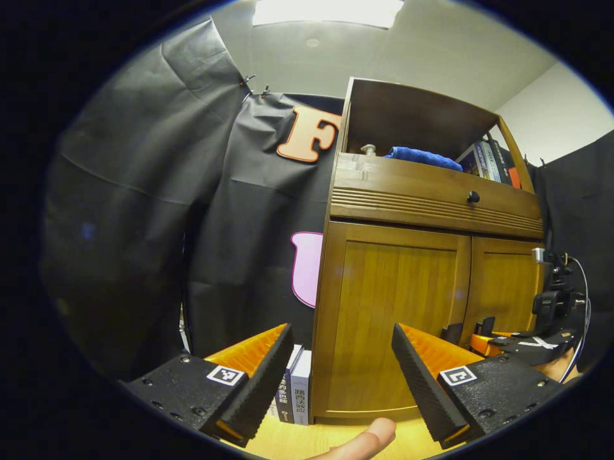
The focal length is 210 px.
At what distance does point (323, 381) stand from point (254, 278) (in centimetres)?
41.2

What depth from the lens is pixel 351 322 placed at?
28.2cm

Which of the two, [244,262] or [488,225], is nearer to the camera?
[488,225]

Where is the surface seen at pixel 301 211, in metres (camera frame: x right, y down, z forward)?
(-0.020, -0.073, 0.698)

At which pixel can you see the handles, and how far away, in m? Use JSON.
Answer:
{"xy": [452, 333], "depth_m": 0.224}

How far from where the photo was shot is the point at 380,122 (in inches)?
24.62

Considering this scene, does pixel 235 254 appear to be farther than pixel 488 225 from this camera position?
Yes

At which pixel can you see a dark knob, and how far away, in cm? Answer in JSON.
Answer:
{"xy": [473, 198], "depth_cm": 27.3}

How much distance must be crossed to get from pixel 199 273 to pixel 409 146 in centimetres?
91.5

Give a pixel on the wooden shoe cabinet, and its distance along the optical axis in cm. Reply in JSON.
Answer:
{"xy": [383, 307], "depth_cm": 28.1}

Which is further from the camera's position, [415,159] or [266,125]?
[266,125]

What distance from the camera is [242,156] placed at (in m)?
0.639

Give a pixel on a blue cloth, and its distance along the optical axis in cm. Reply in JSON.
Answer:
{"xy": [425, 158], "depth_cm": 34.2}

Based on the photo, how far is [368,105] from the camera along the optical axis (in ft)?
1.808

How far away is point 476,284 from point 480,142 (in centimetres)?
56.1

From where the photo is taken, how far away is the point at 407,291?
11.03 inches

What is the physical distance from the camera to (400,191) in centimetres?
31.4

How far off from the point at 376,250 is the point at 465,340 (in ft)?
0.903

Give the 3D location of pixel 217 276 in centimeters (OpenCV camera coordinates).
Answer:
(-26.3, 14.9, 53.6)

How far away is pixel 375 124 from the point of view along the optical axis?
640mm

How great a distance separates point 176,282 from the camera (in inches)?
18.00
